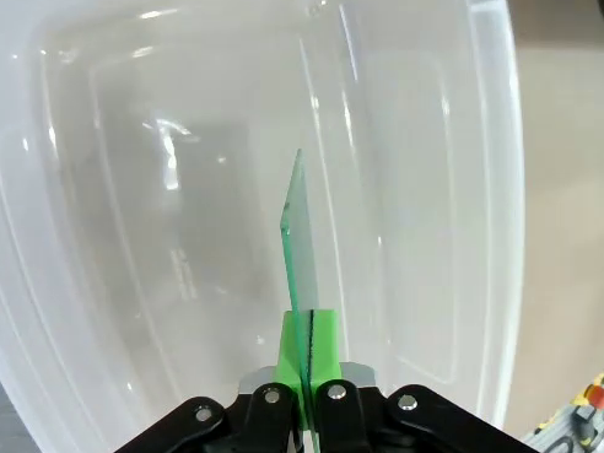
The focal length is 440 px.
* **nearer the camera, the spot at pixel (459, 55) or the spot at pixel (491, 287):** The spot at pixel (459, 55)
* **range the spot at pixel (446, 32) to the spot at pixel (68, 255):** 8.4 inches
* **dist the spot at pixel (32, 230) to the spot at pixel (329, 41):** 7.4 inches
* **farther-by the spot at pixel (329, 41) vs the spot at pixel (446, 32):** 2.1 inches
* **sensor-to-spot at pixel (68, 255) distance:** 8.2 inches
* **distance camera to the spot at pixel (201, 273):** 9.4 inches
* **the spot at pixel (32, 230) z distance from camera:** 7.7 inches
